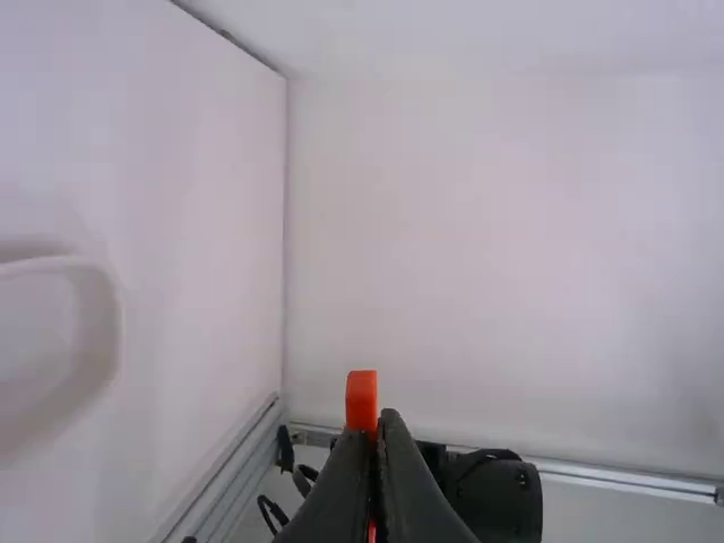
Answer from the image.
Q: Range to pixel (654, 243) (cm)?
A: Approximately 85.3 cm.
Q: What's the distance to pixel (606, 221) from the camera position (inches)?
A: 33.9 in, roughly.
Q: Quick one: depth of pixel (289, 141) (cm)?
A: That's 94.0 cm.
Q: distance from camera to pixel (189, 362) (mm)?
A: Pixel (189, 362) sits about 630 mm away.
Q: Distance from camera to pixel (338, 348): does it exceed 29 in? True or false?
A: true
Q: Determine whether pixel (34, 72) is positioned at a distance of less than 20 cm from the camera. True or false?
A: false
